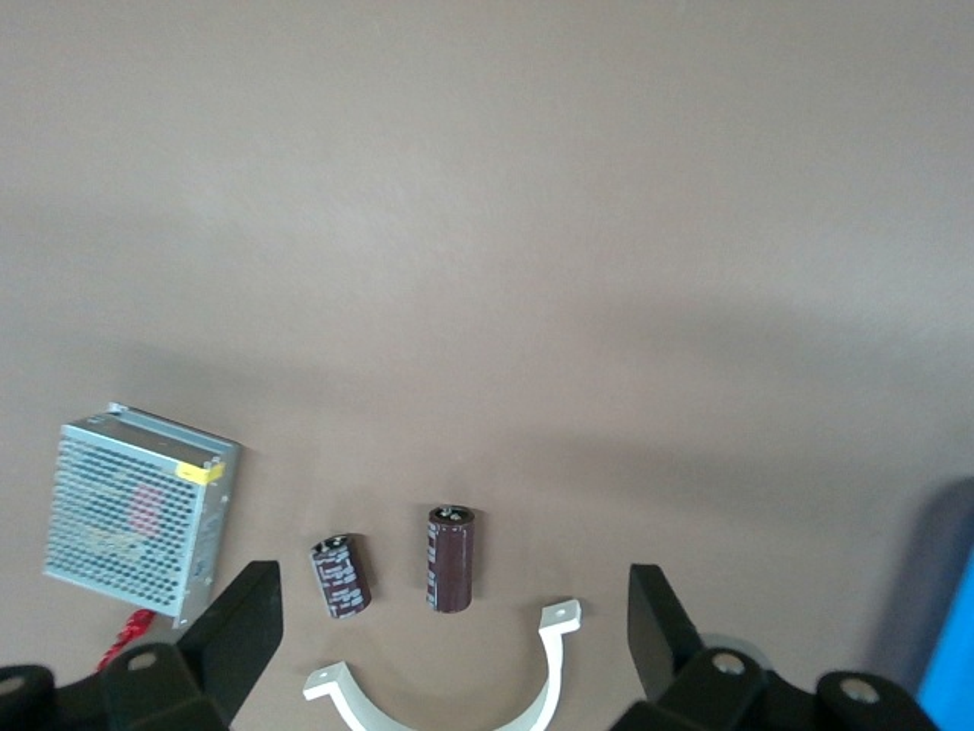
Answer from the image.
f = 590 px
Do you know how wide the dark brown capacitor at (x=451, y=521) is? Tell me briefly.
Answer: Close to 28 millimetres.
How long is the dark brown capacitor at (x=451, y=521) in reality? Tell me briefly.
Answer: around 67 millimetres
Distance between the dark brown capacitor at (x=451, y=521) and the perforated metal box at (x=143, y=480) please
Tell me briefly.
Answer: Best guess: 198 millimetres.
